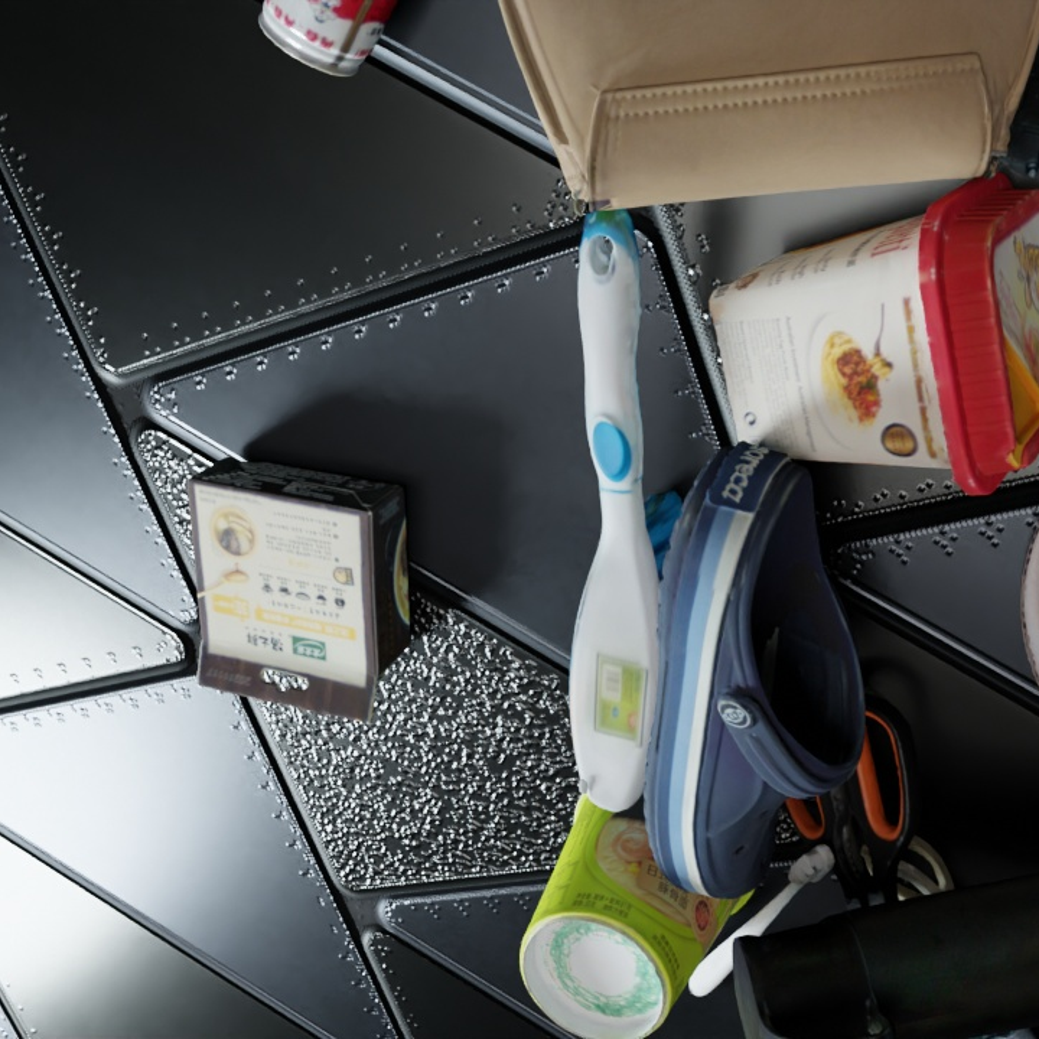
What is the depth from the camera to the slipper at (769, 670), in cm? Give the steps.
Edges: (775, 451), (737, 898)
Physical span parallel to the image plane ~ 20.5 cm
Span in pixels = sqrt((775 - 737)**2 + (898 - 451)**2) = 449 px
Focal length ~ 1320 px
Depth = focal length * physical span / span in pixels = 1320 * 20.5 / 449 = 60.3 cm
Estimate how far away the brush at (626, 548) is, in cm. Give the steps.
Edges: (614, 210), (611, 810)
Physical span parallel to the image plane ~ 28.3 cm
Span in pixels = sqrt((614 - 611)**2 + (810 - 210)**2) = 600 px
Depth = focal length * physical span / span in pixels = 1320 * 28.3 / 600 = 62.3 cm
